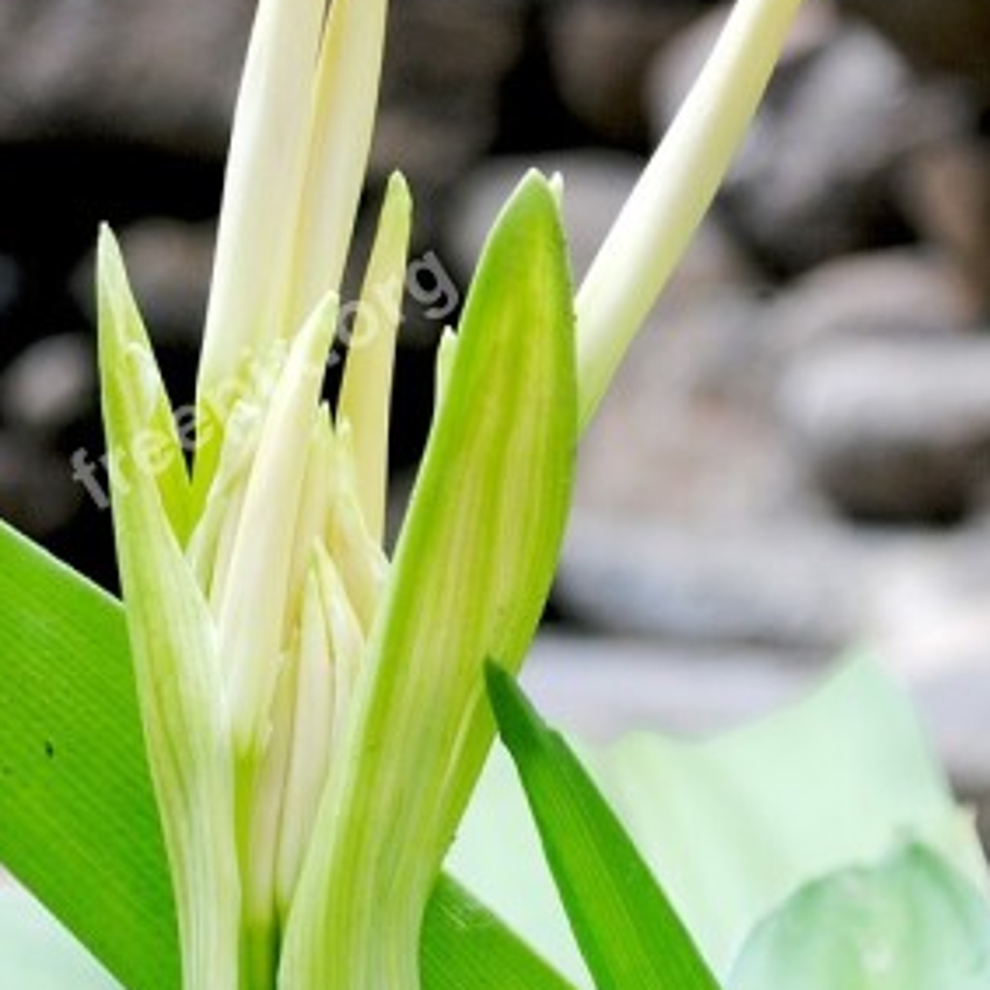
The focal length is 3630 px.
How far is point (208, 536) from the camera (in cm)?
32.2
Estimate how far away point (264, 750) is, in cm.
31.8
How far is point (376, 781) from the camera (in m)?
0.314
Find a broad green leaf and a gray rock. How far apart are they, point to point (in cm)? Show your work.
Broad green leaf: at (732, 816), depth: about 42.1 cm
Gray rock: at (138, 47), depth: about 121.7 cm
Gap in the image plane: about 22.0 cm
Depth gap = 121.7 - 42.1 = 79.6 cm
Straight-line distance = sqrt(gap in the image plane^2 + depth gap^2) = sqrt(22.0^2 + 79.6^2) = 82.6 cm
